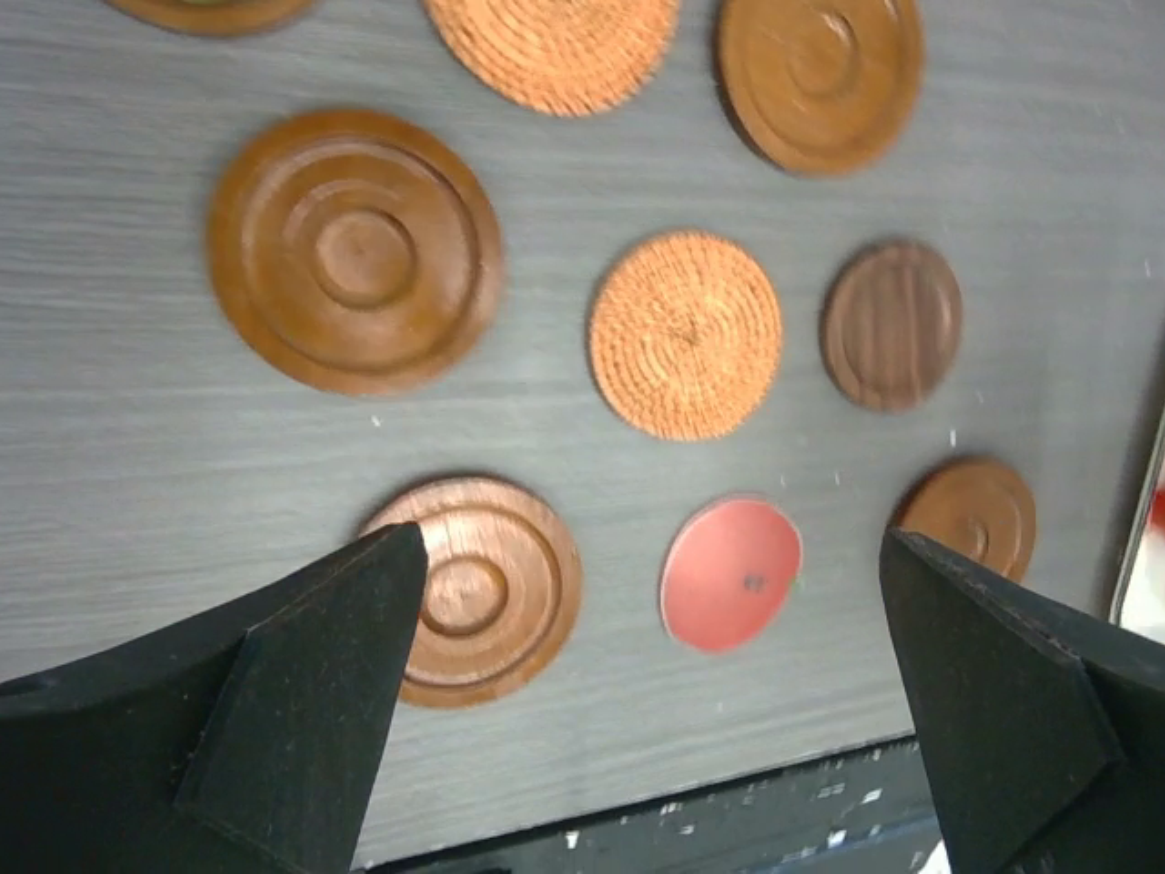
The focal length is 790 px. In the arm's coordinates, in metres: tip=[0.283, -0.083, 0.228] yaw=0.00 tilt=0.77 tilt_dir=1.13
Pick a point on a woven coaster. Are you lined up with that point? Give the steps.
Woven coaster: at (565, 55)
Going straight down, the gripper lands at: (465, 394)
Error right in the image ≈ 0.046 m
Error up in the image ≈ 0.141 m
Image right, in the arm's axes = (cos(yaw), sin(yaw)) = (cos(0.00), sin(0.00)) = (1.000, 0.000)
Image up, in the arm's axes = (-sin(yaw), cos(yaw)) = (0.000, 1.000)
Move = error right × image right + error up × image up = 0.046 × (1.000, 0.000) + 0.141 × (0.000, 1.000) = (0.046, 0.141) m
Target = tip + move = (0.283, -0.083) + (0.046, 0.141) = (0.329, 0.058) m
Length of the move = √(0.046² + 0.141²) = 0.148 m
Lined up (within 0.02 m)? 0.148 ≥ 0.02, so no
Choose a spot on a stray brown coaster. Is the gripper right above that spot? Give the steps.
Stray brown coaster: at (355, 244)
Going straight down, the gripper lands at: (465, 394)
Error right in the image ≈ -0.041 m
Error up in the image ≈ 0.063 m
Image right, in the arm's axes = (cos(yaw), sin(yaw)) = (cos(0.00), sin(0.00)) = (1.000, 0.000)
Image up, in the arm's axes = (-sin(yaw), cos(yaw)) = (0.000, 1.000)
Move = error right × image right + error up × image up = -0.041 × (1.000, 0.000) + 0.063 × (0.000, 1.000) = (-0.041, 0.063) m
Target = tip + move = (0.283, -0.083) + (-0.041, 0.063) = (0.242, -0.020) m
Length of the move = √((-0.041)² + 0.063²) = 0.075 m
Lined up (within 0.02 m)? 0.075 ≥ 0.02, so no
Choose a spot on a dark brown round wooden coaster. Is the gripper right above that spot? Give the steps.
Dark brown round wooden coaster: at (892, 323)
Going straight down, the gripper lands at: (465, 394)
Error right in the image ≈ 0.222 m
Error up in the image ≈ 0.028 m
Image right, in the arm's axes = (cos(yaw), sin(yaw)) = (cos(0.00), sin(0.00)) = (1.000, 0.000)
Image up, in the arm's axes = (-sin(yaw), cos(yaw)) = (0.000, 1.000)
Move = error right × image right + error up × image up = 0.222 × (1.000, 0.000) + 0.028 × (0.000, 1.000) = (0.222, 0.028) m
Target = tip + move = (0.283, -0.083) + (0.222, 0.028) = (0.505, -0.055) m
Length of the move = √(0.222² + 0.028²) = 0.224 m
Lined up (within 0.02 m)? 0.224 ≥ 0.02, so no
